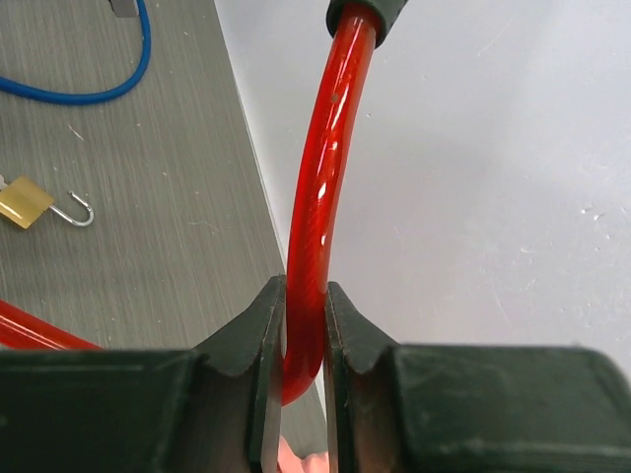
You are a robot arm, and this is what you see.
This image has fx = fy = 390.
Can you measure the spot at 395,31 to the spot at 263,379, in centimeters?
66.0 cm
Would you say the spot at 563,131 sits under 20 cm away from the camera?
no
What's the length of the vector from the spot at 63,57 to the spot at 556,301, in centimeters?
71.1 cm
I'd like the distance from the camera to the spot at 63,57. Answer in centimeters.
49.7 cm
